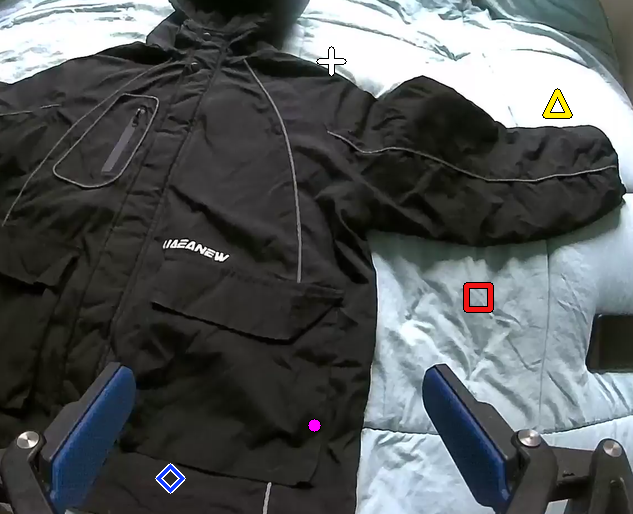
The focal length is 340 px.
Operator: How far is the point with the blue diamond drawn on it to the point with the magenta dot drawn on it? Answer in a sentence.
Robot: The direct distance between the point with the blue diamond drawn on it and the point with the magenta dot drawn on it works out to 0.140 metres.
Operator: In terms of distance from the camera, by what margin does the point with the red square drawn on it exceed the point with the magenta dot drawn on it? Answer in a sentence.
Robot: Depth-wise, the point with the red square drawn on it exceeds the point with the magenta dot drawn on it by 0.096 metres.
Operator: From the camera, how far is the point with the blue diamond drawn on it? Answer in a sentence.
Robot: Looking through the camera, the point with the blue diamond drawn on it is about 0.230 metres away.
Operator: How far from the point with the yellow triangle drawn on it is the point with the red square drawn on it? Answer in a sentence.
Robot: The segment joining the point with the red square drawn on it and the point with the yellow triangle drawn on it has a length of 0.389 metres.
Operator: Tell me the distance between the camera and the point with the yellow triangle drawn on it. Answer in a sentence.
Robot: The point with the yellow triangle drawn on it appears at a camera distance of 0.444 metres.
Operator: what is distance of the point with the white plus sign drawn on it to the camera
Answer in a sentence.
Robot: Looking through the camera, the point with the white plus sign drawn on it is about 0.512 metres away.
